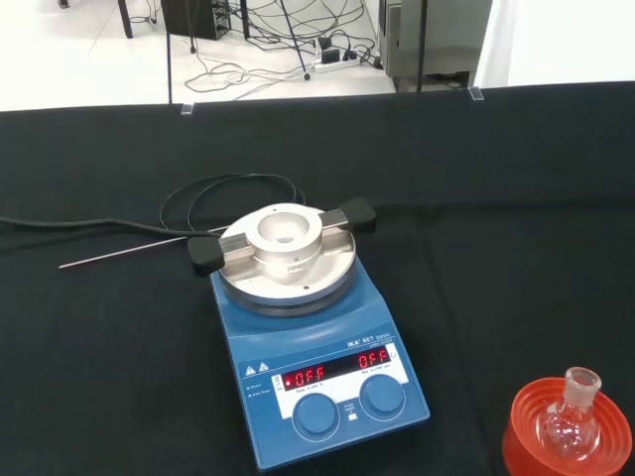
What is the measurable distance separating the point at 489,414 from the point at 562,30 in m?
1.43

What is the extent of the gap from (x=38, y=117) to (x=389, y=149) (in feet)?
1.93

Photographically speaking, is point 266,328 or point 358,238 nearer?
point 266,328

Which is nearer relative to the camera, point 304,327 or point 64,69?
point 304,327

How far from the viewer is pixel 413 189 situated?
847 millimetres

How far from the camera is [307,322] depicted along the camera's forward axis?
584 millimetres

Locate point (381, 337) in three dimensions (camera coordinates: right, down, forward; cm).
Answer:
(5.8, 9.4, 57.5)

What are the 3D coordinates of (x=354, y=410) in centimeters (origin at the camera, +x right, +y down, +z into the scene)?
(3.0, 15.1, 53.6)

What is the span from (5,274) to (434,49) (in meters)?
2.16

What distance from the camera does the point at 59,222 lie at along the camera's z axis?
0.80 meters

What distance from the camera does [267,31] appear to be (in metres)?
3.33

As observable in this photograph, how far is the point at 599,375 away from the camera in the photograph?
1.973 ft

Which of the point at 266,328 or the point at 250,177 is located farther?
the point at 250,177

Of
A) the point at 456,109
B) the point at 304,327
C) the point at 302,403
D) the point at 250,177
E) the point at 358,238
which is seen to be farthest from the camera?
the point at 456,109

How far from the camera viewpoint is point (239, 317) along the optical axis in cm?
59.3

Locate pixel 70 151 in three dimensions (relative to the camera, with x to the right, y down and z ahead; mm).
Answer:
(-385, -136, 943)

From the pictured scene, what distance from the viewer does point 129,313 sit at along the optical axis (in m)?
0.68

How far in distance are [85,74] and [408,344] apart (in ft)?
8.97

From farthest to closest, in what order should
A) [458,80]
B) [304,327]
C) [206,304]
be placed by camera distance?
[458,80] → [206,304] → [304,327]

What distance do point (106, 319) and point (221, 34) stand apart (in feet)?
9.45

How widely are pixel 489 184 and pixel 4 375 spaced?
0.64 meters

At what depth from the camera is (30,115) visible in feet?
3.38

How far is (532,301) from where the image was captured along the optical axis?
2.225ft
